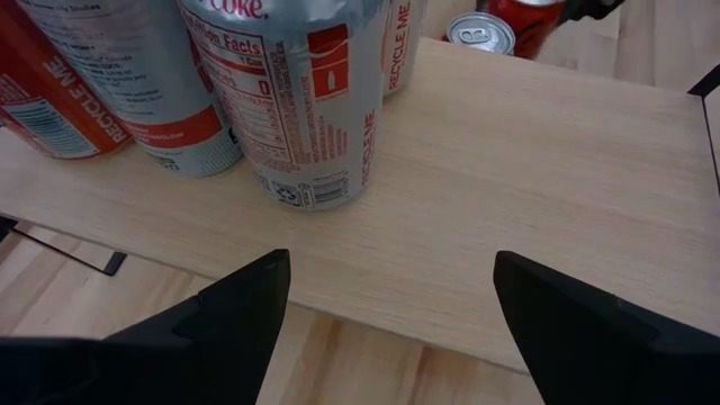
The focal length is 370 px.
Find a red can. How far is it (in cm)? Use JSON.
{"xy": [531, 16], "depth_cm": 30.6}
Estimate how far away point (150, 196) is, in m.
0.19
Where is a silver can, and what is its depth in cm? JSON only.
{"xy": [478, 32], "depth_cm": 29.3}
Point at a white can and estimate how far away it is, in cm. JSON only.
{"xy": [406, 23], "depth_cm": 17.5}
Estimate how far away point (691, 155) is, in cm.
21.2
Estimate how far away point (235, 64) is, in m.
0.10
